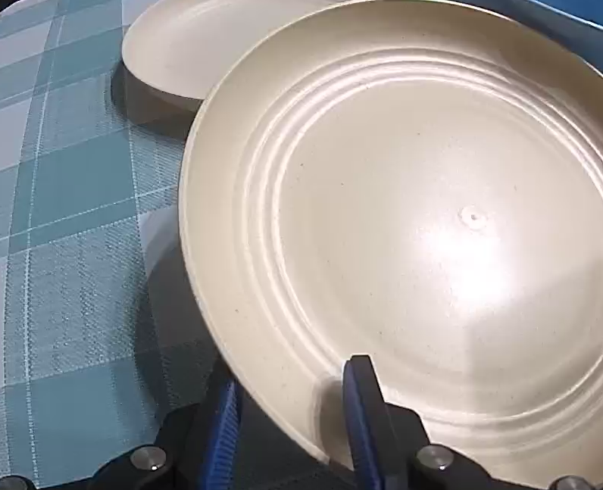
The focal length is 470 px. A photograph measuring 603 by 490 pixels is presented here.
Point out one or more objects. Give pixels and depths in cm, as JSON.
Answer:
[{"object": "teal checked cloth", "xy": [2, 227], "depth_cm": 24.4}]

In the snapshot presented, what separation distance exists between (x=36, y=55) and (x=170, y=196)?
10.83 inches

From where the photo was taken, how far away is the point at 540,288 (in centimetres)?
16.6

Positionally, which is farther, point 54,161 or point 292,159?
point 54,161

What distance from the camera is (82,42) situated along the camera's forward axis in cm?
38.3

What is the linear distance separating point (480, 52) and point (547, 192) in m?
0.076

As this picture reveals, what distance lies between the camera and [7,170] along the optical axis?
0.276m

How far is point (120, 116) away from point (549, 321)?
291 millimetres

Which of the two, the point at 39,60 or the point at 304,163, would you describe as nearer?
the point at 304,163

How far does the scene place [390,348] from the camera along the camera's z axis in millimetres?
156

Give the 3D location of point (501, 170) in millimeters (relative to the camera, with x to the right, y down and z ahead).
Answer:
(85, -32, 184)

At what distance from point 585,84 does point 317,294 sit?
16.7cm

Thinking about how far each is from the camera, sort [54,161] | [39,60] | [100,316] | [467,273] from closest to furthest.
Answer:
[467,273], [100,316], [54,161], [39,60]

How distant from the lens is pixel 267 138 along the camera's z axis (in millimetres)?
173

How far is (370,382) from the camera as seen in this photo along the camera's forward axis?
0.105 m

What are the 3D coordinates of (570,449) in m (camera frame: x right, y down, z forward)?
(0.091, 0.068, 0.126)

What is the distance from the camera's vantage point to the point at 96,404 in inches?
7.17

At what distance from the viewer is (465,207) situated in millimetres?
177
